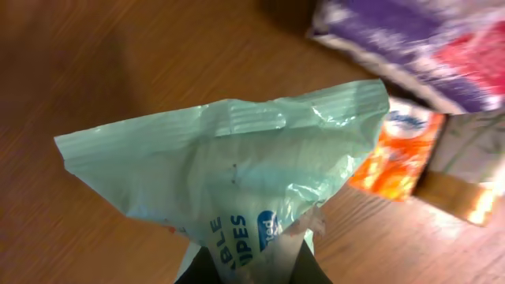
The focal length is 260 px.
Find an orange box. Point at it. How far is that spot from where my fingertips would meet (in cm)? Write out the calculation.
Where the fingertips would meet: at (249, 235), depth ≈ 9.5 cm
Orange box: at (387, 176), depth ≈ 20.0 cm
Forward = object depth − fingertip depth = 20.0 − 9.5 = 10.5 cm
Right of the fingertips ≈ 10.7 cm
Down from the fingertips ≈ -0.7 cm
Straight-line distance = √(forward² + right² + down²) = √(10.5² + 10.7² + (-0.7)²) = 15.0 cm
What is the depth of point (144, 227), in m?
0.224
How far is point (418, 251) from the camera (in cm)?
24.1
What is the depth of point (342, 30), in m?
0.163
